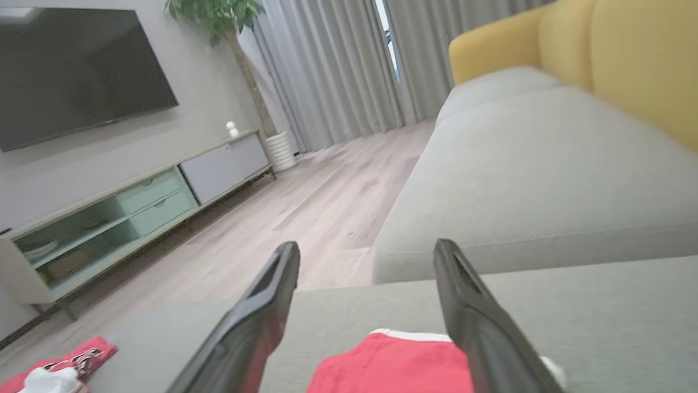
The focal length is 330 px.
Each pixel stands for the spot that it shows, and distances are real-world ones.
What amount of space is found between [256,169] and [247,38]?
5.498 ft

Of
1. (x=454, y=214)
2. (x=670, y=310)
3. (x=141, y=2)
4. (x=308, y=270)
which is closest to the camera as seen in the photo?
(x=670, y=310)

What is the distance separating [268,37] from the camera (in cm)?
378.8

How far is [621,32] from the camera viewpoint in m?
0.89

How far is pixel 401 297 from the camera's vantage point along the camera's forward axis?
37.2 cm

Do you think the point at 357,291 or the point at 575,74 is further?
the point at 575,74

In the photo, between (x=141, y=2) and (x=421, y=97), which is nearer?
(x=141, y=2)

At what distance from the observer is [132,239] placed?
79.79 inches

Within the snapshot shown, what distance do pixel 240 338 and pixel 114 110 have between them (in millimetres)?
2734

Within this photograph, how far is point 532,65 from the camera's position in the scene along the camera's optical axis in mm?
2239

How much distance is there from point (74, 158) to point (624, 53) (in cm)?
270.9

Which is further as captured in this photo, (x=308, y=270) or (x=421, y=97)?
(x=421, y=97)

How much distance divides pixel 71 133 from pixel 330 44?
244.3 cm

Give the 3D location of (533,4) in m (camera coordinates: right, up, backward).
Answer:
(1.558, 1.622, -2.850)

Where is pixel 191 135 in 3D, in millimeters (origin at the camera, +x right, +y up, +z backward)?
(-1305, 504, -2863)

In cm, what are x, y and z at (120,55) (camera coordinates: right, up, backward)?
(-155.0, 95.6, -236.2)

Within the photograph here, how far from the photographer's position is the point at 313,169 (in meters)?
3.06

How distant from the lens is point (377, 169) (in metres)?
2.36

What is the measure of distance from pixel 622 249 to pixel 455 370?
36.2cm

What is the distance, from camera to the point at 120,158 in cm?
232.9

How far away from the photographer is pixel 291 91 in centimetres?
393.1

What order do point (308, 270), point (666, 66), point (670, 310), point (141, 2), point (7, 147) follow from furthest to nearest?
1. point (141, 2)
2. point (7, 147)
3. point (308, 270)
4. point (666, 66)
5. point (670, 310)

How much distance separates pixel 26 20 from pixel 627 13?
2788 mm
